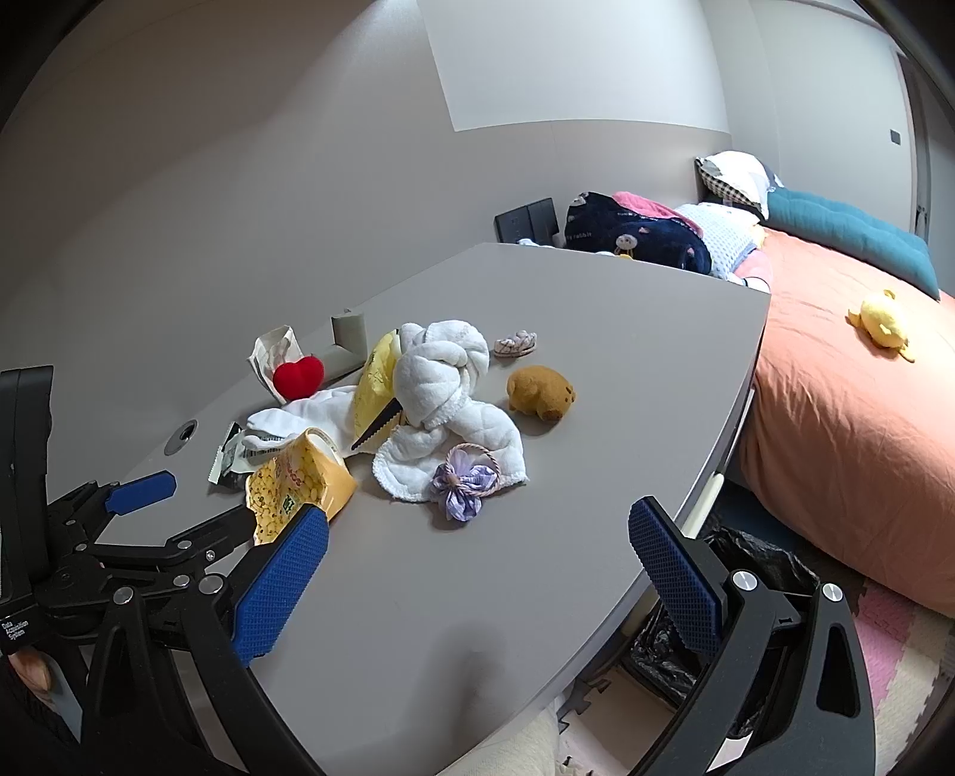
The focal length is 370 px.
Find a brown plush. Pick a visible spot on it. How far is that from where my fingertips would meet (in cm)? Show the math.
Where the fingertips would meet: at (480, 503), depth ≈ 12.9 cm
Brown plush: at (542, 391), depth ≈ 24.0 cm
Ahead = object depth - fingertip depth = 24.0 - 12.9 = 11.1 cm
Right of the fingertips ≈ 4.2 cm
Down from the fingertips ≈ -4.3 cm
Total distance = sqrt(ahead^2 + right^2 + down^2) = sqrt(11.1^2 + 4.2^2 + (-4.3)^2) = 12.6 cm
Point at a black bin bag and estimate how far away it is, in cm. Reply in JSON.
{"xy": [658, 658], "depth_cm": 49.7}
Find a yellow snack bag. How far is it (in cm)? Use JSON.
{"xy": [310, 473], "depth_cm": 20.5}
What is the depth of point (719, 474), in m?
0.506
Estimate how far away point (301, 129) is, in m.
0.355
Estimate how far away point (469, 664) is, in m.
0.140
